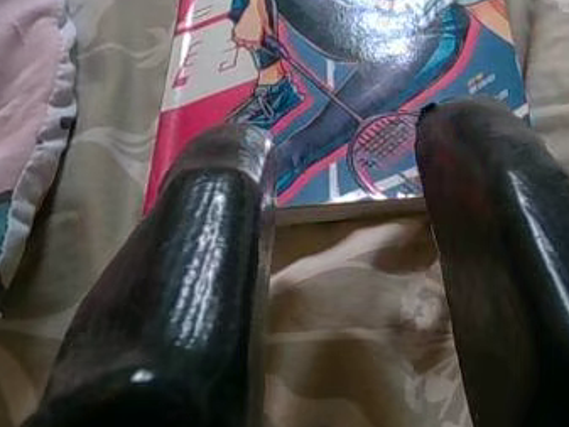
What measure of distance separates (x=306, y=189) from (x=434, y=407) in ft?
0.268

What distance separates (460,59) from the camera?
243mm

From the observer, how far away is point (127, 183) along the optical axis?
0.262 meters

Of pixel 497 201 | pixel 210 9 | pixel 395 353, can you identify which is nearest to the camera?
pixel 497 201

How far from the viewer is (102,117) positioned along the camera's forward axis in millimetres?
282

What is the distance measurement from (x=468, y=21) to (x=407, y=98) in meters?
0.044

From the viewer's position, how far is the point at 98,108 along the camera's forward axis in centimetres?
28.4

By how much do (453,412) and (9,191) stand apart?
0.169 metres

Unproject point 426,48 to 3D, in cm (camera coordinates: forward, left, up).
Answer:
(25.1, -5.5, 6.4)

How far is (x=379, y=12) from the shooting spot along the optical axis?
266 mm

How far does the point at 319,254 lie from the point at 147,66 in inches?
4.81

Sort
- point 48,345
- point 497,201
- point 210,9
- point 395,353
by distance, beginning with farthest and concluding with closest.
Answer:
point 210,9
point 48,345
point 395,353
point 497,201

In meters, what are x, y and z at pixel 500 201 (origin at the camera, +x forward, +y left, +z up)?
(0.067, -0.022, 0.001)

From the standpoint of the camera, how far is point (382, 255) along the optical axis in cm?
22.1

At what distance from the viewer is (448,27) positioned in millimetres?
253

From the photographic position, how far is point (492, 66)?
0.237 meters

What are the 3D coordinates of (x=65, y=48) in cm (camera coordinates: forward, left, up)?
(29.3, 9.5, 7.2)

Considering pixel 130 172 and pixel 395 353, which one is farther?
pixel 130 172

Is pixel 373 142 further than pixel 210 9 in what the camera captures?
No

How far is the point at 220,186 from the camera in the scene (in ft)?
0.236

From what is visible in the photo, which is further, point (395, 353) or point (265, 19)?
point (265, 19)

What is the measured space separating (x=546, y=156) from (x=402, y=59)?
0.606ft

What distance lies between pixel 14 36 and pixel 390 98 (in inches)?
6.44
